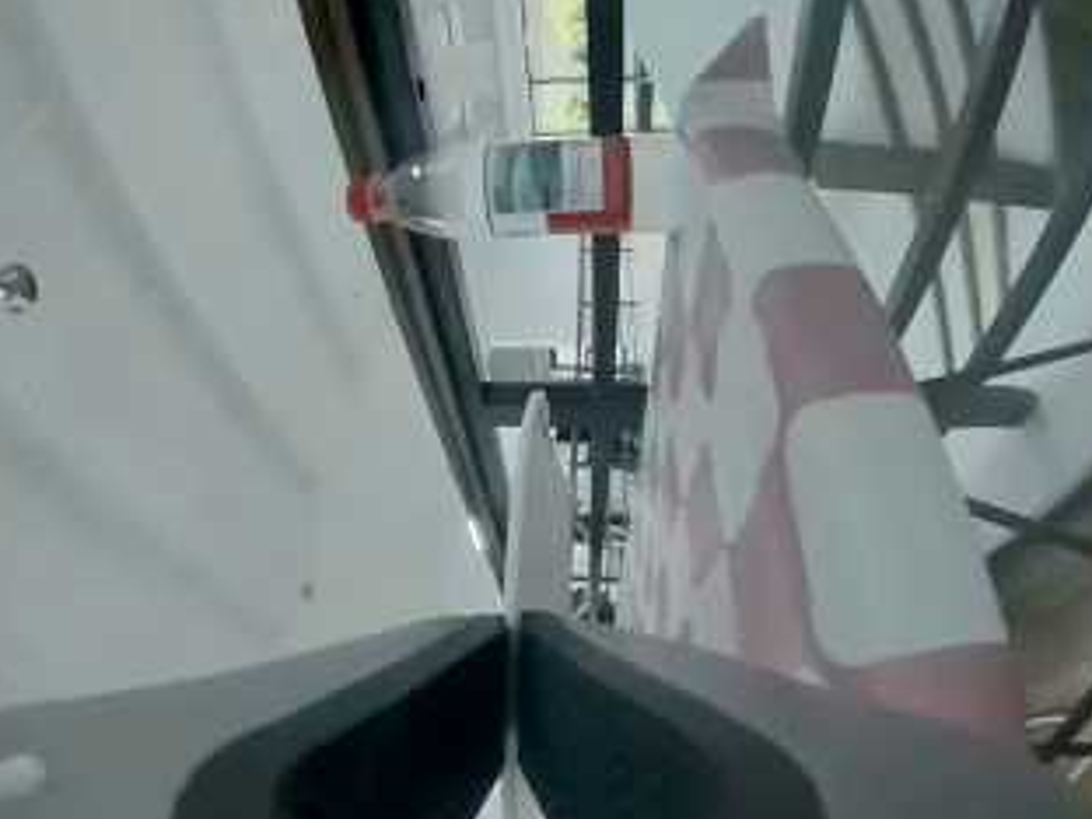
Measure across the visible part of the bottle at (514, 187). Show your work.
Actual size ≈ 6.2 cm
Endpoints: (513, 140), (515, 231)
Size in pixels = √((515 - 513)² + (231 - 140)²) = 91 px
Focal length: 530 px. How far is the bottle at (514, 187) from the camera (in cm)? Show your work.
Depth = focal length × actual size / size in pixels = 530 × 6.2 / 91 = 36.1 cm
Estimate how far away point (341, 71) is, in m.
0.414
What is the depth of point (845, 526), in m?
0.132
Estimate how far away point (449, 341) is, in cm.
66.4
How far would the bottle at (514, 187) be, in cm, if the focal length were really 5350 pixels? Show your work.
Depth = focal length × actual size / size in pixels = 5350 × 6.2 / 91 = 364.5 cm
